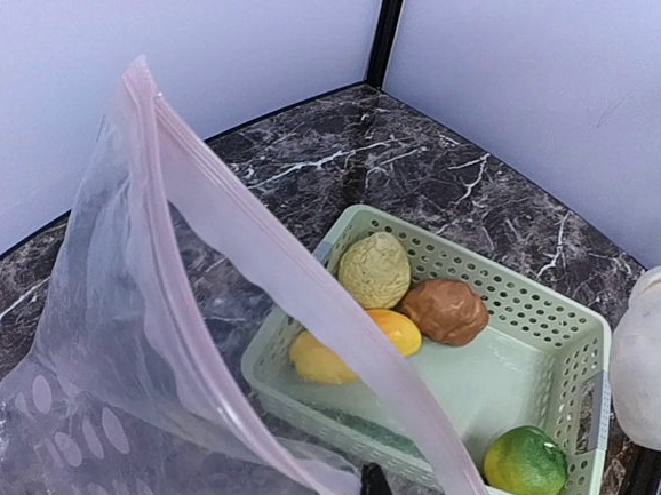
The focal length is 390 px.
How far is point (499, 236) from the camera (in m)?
0.514
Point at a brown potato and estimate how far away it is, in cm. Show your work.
Pixel: (446, 310)
Opposite edges: (423, 332), (468, 287)
Size in the image = √((468 − 423)² + (332 − 287)²) = 64 px
Physical size ≈ 6.0 cm
Depth = focal length × physical size ÷ size in the image = 390 × 6.0 ÷ 64 = 36.6 cm
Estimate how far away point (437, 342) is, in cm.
37.6
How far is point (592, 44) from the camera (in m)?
0.472
